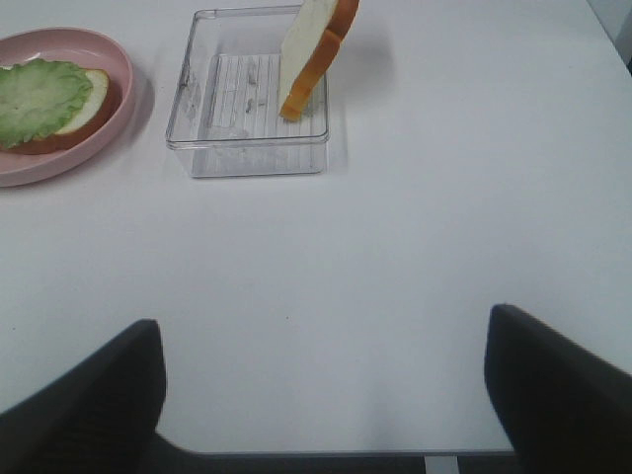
Query: How much does the wrist need to advance for the fingertips to be even with the bread located at (310, 46) in mm?
Result: 341
Query: To aim the TCP right at the bread located at (310, 46), is that up or down in the image?
Result: up
